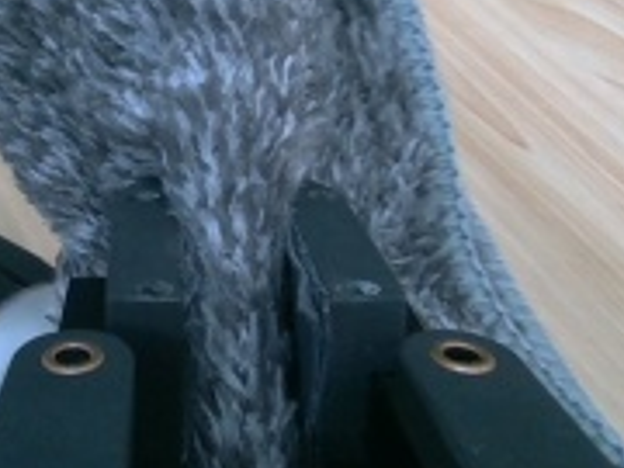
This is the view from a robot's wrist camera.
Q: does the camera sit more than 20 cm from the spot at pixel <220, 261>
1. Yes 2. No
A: 2
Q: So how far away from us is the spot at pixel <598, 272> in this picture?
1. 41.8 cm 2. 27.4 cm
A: 2
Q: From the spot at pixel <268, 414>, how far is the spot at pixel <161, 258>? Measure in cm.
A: 2.2 cm
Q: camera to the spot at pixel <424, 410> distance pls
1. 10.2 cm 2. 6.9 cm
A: 2
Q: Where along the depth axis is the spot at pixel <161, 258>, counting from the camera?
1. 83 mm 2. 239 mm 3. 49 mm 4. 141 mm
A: 1
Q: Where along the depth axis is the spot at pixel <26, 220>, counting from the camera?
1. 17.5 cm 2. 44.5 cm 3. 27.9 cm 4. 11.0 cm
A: 3
